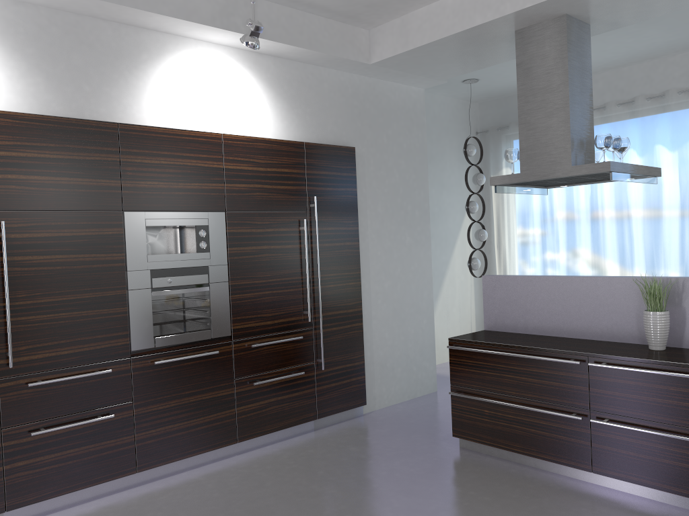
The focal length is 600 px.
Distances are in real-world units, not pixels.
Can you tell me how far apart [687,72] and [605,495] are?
4.88 meters

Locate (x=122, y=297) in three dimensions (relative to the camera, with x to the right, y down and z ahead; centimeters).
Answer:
(-150, 27, 404)

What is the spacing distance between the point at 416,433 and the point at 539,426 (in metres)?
1.24

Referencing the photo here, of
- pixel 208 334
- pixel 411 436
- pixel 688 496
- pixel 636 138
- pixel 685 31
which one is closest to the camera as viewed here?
pixel 688 496

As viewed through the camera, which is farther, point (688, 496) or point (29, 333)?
point (29, 333)

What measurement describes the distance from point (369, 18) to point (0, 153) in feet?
9.96

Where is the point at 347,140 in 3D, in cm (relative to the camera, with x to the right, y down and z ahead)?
(3, -109, 553)

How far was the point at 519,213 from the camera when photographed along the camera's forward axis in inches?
310

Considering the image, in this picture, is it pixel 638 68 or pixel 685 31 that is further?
pixel 638 68

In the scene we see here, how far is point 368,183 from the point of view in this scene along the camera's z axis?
5697 millimetres

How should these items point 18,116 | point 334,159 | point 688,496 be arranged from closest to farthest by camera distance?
point 688,496 → point 18,116 → point 334,159

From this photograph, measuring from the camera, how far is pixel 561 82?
4355 millimetres

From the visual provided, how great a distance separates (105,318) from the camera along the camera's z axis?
13.0 ft

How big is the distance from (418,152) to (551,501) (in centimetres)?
368

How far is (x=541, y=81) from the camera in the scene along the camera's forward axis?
4475 millimetres

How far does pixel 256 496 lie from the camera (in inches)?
152

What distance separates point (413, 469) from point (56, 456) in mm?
2352

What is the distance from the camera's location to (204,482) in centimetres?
413

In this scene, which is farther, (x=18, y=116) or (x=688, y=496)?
(x=18, y=116)

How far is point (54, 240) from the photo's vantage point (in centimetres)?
375

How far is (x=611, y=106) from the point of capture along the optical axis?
6.90m

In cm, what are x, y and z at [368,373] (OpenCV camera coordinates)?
(23, 110, 566)

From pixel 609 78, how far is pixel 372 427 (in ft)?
16.2
